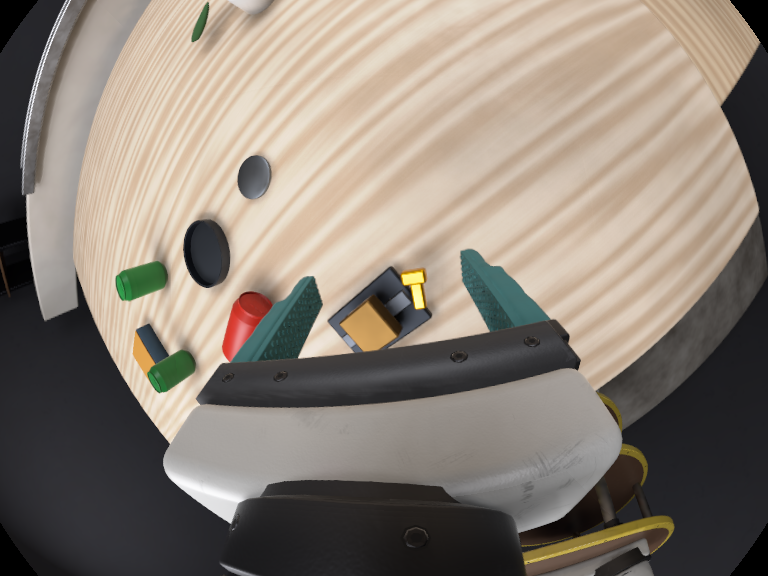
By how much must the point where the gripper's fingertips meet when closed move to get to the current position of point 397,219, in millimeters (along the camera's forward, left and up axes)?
(124, -13, 73)

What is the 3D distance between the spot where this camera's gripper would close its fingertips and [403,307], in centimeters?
13.8

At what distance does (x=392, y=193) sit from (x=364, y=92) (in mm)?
138

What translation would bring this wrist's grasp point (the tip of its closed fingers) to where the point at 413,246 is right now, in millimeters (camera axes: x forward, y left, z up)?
(128, -31, 42)

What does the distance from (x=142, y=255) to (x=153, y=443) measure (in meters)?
2.143

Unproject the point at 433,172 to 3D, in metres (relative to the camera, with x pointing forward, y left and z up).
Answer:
(0.283, -0.056, 0.130)

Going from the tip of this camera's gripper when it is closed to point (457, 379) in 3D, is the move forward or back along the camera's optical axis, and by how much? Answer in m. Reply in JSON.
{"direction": "back", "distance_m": 0.126}

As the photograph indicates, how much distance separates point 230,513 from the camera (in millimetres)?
46

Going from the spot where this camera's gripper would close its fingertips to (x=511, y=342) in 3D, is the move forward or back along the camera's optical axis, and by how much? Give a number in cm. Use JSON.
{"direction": "back", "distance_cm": 11.9}

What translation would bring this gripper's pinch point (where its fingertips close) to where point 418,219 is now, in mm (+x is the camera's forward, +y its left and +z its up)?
(117, -37, 72)

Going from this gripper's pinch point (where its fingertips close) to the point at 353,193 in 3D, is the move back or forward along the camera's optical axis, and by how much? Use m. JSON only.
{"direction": "forward", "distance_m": 0.129}

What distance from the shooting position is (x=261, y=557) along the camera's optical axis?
0.85 inches

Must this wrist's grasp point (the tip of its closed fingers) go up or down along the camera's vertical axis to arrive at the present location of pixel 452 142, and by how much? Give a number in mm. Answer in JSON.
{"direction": "up", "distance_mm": 156}

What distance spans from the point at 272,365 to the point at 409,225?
257 mm

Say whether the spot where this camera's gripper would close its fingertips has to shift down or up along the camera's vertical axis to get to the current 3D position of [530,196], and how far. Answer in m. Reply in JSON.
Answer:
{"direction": "up", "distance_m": 0.095}

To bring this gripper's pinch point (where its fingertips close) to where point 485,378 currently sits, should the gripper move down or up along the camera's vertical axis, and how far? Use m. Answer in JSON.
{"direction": "down", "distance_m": 0.027}

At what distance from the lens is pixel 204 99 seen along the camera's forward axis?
33.0 centimetres

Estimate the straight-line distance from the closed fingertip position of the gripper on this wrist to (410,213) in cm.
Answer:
14.5

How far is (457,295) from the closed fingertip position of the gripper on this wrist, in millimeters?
156

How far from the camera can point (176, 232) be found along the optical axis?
42.5 cm
